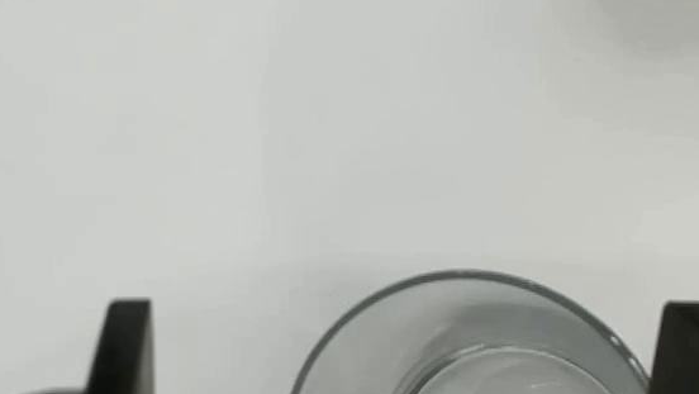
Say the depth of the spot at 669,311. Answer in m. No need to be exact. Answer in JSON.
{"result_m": 0.16}

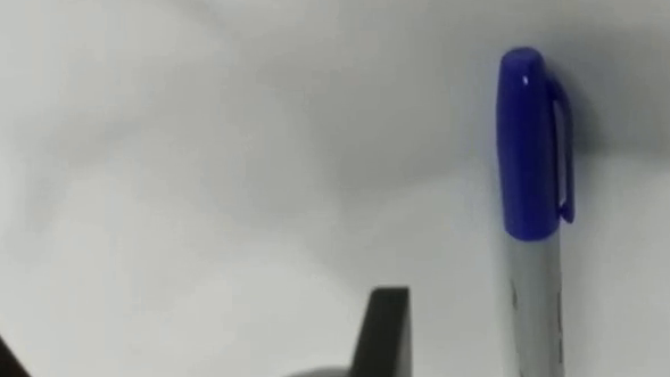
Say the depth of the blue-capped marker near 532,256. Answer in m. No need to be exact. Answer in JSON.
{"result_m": 0.24}

